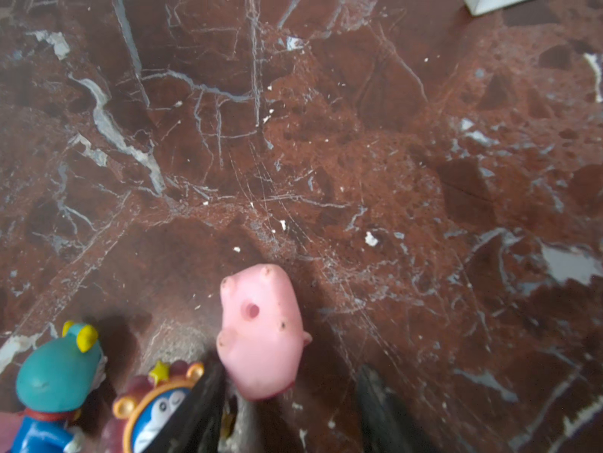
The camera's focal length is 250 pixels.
Input: What depth would a depth sensor at the camera report for point [274, 83]? Roughly is fine.
Output: 0.15 meters
Input: What depth would a depth sensor at the camera report for point [106, 105]? Roughly is fine.
Output: 0.16 meters
Input: What depth would a depth sensor at the camera report for point [306, 171]? Roughly is fine.
Output: 0.13 meters
